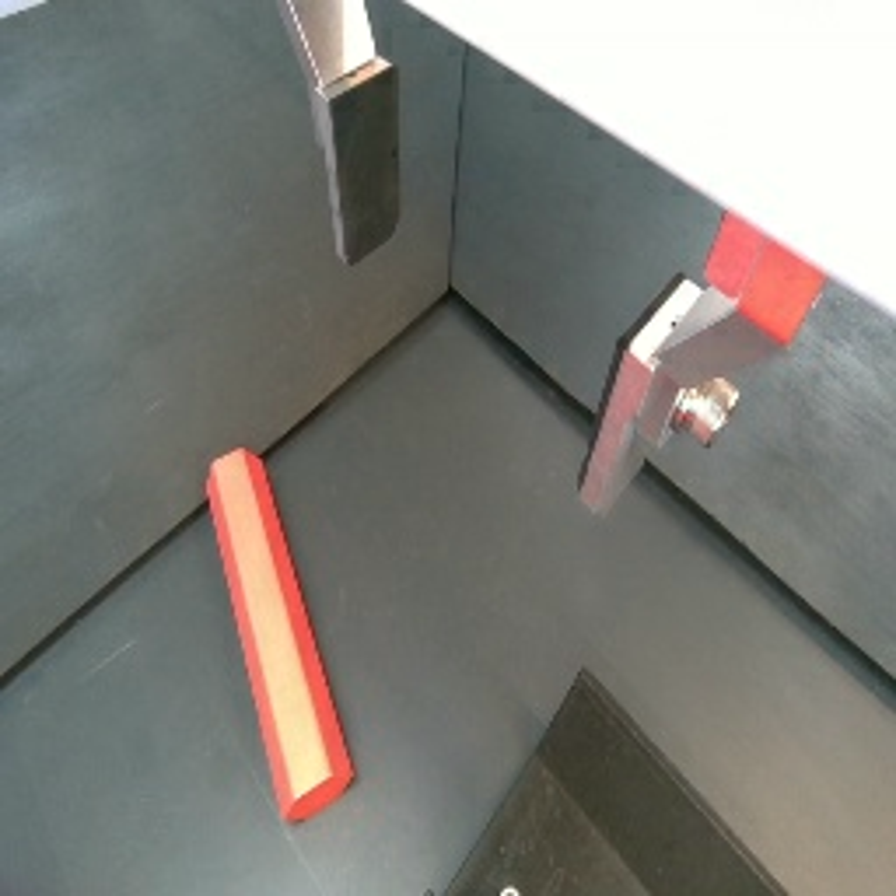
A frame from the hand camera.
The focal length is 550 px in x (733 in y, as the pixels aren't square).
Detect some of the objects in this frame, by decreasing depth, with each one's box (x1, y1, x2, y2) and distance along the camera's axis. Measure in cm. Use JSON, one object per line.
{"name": "red wooden block", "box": [206, 452, 354, 822], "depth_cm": 23.8}
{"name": "red wooden block", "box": [707, 214, 826, 346], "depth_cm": 8.6}

